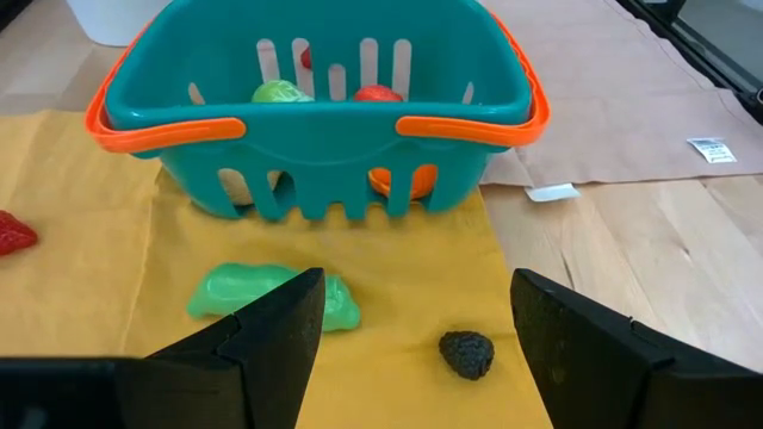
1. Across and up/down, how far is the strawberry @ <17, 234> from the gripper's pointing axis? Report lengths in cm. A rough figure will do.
23 cm to the left; 3 cm down
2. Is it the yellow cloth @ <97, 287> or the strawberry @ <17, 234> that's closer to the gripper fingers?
the yellow cloth
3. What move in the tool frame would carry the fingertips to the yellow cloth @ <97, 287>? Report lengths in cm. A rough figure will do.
18 cm to the left; 6 cm down; 10 cm forward
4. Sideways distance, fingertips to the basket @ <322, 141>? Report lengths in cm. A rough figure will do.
4 cm to the left
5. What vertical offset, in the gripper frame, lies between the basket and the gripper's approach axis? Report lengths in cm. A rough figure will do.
3 cm up
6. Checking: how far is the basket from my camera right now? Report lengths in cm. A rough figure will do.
approximately 19 cm
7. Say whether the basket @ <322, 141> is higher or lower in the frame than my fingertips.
higher
